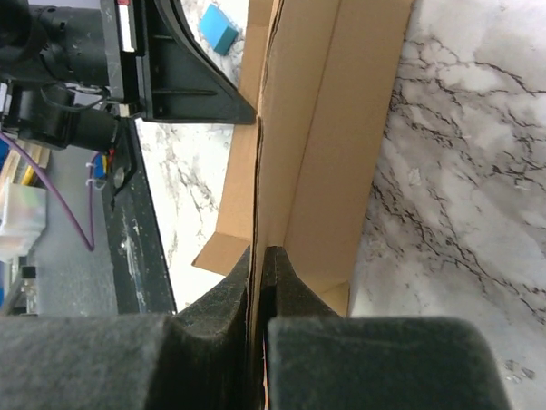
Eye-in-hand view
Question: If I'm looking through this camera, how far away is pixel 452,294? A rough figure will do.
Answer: 7 in or so.

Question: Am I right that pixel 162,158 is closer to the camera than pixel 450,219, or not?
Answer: no

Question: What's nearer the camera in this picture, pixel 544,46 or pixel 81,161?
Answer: Looks like pixel 544,46.

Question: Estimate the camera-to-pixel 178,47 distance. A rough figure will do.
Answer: Its depth is about 11 in.

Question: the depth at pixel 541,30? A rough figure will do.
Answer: It's roughly 7 in from the lens.

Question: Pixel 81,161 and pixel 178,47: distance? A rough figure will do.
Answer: About 20 in apart.

